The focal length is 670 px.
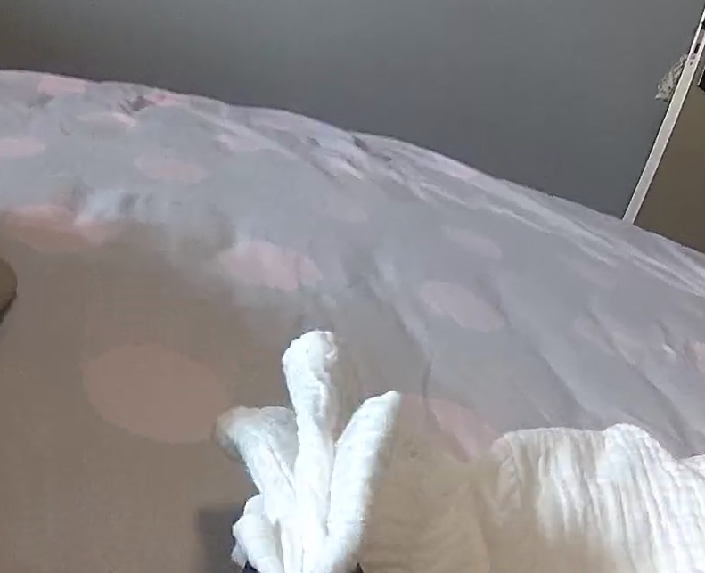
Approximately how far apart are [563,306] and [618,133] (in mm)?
1438

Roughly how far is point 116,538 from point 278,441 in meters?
0.099

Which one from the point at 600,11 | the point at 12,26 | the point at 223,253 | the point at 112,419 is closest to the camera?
the point at 112,419

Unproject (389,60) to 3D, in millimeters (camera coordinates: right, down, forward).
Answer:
(103, -599, 1686)

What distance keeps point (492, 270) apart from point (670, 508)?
40.0 cm

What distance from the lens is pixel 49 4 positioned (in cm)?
144.7

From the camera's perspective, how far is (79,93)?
2.650ft

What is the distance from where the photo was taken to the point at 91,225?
1.437ft

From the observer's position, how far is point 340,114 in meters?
1.719

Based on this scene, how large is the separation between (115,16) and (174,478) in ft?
5.100

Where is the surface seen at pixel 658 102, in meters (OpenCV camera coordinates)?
(0.898, -0.579, 1.786)

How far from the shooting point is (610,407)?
0.439 metres

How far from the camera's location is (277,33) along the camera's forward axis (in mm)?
1610

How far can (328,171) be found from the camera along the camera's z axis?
741 mm

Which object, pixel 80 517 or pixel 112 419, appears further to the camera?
pixel 112 419

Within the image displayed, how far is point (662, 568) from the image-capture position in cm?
20.5

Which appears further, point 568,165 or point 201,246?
point 568,165

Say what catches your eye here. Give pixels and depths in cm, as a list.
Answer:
- white garment (615, 499): 22.9 cm
